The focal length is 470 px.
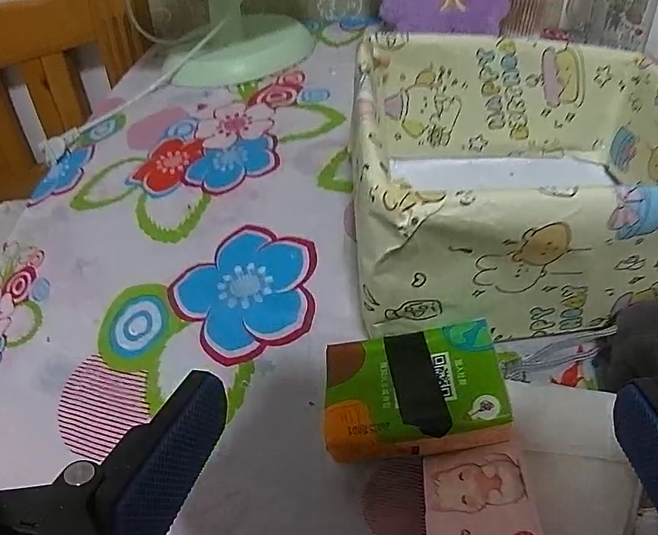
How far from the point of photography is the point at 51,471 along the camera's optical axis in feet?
0.618

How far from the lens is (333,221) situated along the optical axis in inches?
11.32

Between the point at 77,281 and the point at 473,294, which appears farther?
the point at 77,281

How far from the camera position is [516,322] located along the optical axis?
0.199 meters

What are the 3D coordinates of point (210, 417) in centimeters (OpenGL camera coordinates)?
(-3.0, -3.6, -10.6)

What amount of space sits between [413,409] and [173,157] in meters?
0.276

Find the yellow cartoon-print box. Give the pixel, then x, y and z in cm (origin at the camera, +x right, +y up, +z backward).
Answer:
(557,197), at (7.6, 2.3, -14.1)

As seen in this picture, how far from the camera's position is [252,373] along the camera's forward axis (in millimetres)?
222

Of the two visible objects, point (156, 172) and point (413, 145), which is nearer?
point (413, 145)

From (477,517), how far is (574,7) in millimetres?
551

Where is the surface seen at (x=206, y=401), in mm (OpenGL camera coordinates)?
(-30, -32, -105)

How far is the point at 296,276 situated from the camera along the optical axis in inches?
10.22

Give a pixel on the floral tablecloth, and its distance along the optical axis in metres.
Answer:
[232,205], 0.305 metres

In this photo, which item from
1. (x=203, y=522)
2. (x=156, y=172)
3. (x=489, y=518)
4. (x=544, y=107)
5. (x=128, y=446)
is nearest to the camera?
(x=128, y=446)

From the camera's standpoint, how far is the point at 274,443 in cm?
19.7

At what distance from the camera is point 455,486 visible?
15.5cm

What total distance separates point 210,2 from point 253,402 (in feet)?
1.335

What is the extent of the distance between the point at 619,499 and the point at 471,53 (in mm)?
246

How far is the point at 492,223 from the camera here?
144mm
